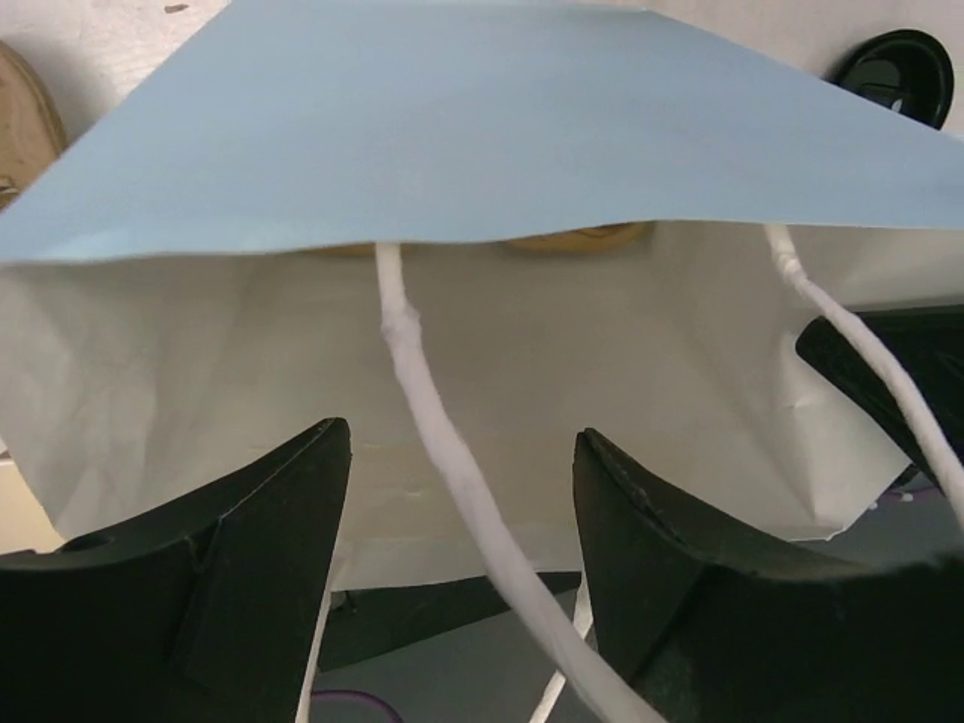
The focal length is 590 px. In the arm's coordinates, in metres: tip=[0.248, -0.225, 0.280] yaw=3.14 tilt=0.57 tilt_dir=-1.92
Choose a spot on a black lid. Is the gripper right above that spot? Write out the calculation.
Black lid: at (901, 68)
Going straight down, the gripper lands at: (393, 257)
Offset right in the picture ≈ 0.345 m
Offset up in the picture ≈ 0.121 m
Picture right, in the arm's axes = (cos(yaw), sin(yaw)) = (cos(3.14), sin(3.14)) = (-1.000, 0.002)
Picture up, in the arm's axes = (-sin(yaw), cos(yaw)) = (-0.002, -1.000)
Move = offset right × picture right + offset up × picture up = 0.345 × (-1.000, 0.002) + 0.121 × (-0.002, -1.000) = (-0.345, -0.120) m
Target = tip + move = (0.248, -0.225) + (-0.345, -0.120) = (-0.097, -0.345) m
Distance to move = √((-0.345)² + (-0.120)²) = 0.365 m
Lined up (within 0.02 m)? 0.365 ≥ 0.02, so no
